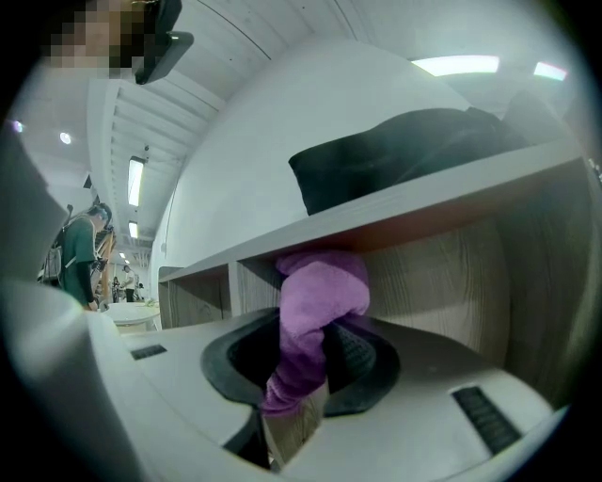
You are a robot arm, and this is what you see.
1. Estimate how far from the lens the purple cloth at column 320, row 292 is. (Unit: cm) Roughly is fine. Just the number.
8
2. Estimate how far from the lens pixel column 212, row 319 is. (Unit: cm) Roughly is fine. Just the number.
30
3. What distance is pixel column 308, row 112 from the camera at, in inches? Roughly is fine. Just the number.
11
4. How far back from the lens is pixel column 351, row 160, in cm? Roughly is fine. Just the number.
12
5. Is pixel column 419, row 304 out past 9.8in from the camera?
no
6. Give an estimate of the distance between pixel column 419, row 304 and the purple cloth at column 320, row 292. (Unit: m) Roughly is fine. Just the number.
0.14
